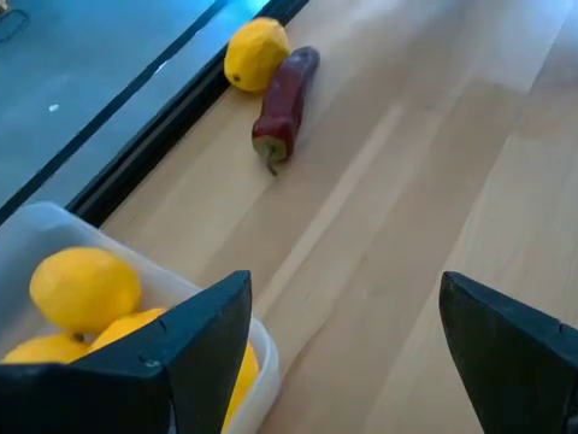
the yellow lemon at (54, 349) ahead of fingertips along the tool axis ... 8 cm
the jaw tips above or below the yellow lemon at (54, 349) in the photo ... above
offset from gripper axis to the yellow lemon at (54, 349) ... left by 15 cm; down by 8 cm
